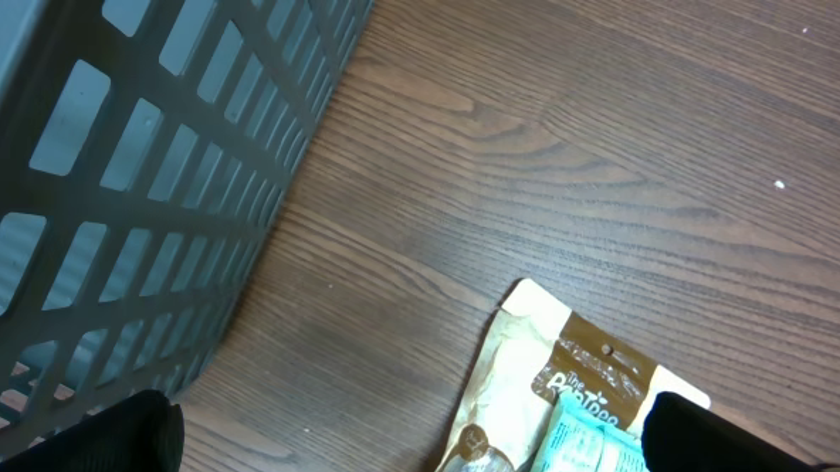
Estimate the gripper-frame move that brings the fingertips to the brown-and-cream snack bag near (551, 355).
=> right 10.4 centimeters / down 12.3 centimeters / forward 17.8 centimeters
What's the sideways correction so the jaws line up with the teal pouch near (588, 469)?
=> right 11.7 centimeters
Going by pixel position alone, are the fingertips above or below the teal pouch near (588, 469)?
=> above
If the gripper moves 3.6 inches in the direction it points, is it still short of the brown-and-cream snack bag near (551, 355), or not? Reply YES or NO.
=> YES
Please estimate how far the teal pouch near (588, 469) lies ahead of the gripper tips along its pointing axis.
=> around 12.2 centimeters
